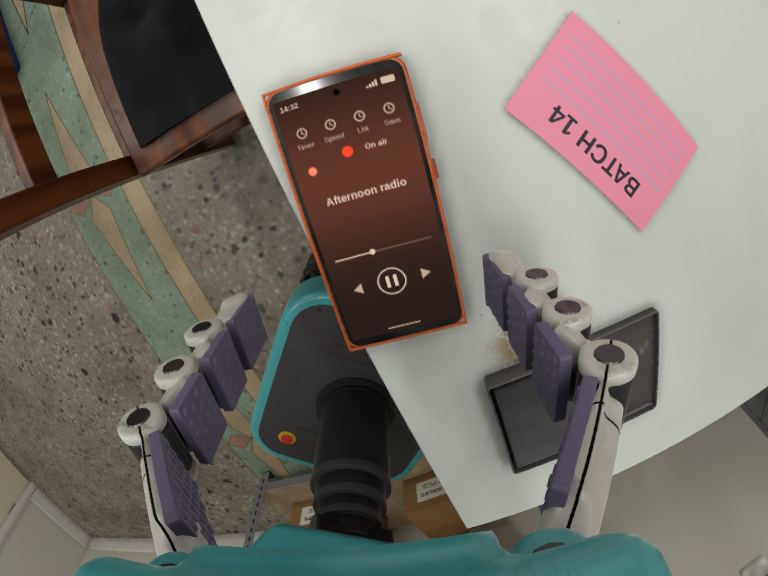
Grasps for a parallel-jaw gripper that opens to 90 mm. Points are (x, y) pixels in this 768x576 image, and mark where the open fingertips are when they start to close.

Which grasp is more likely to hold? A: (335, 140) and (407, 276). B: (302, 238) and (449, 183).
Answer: B

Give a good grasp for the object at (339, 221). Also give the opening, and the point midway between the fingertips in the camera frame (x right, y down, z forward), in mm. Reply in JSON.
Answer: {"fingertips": [[298, 233], [450, 192]], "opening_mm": 90, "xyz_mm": [-6, -43, 223]}

